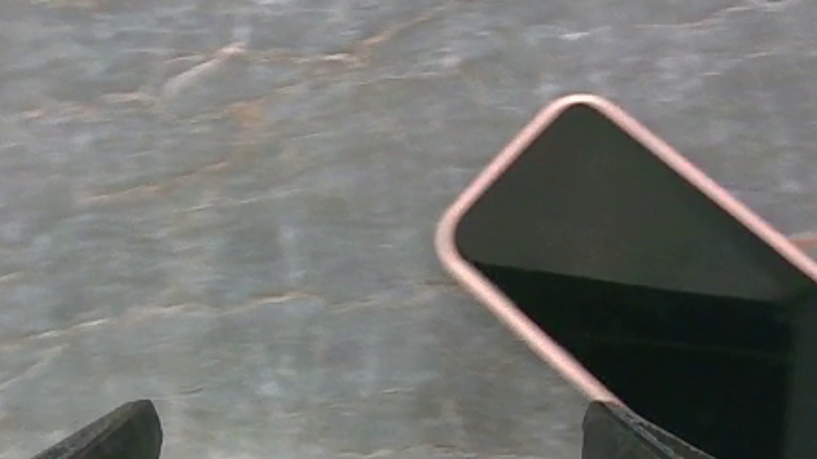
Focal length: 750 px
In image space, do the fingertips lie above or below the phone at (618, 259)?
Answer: below
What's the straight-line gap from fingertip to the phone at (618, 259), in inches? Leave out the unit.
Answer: 4.9
